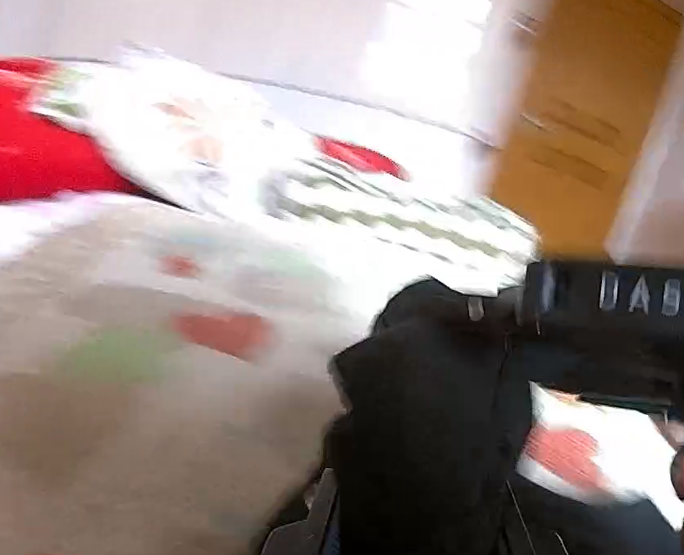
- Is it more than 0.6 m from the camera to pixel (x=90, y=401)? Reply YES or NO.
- NO
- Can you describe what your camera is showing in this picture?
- The picture is a blurry, tilted view of a room with rumpled fabrics spread out in front of a pale wall, a brownish-orange door at the upper right, and a black device with white lettering in the foreground.
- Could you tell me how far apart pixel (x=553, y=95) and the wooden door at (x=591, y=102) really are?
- 0.28 m
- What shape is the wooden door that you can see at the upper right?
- Roughly rectangular, tilted
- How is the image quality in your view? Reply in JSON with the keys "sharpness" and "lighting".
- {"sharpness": "blurry", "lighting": "bright, with overexposed areas"}
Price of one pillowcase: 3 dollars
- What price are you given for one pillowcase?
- One pillowcase costs 3 dollars.
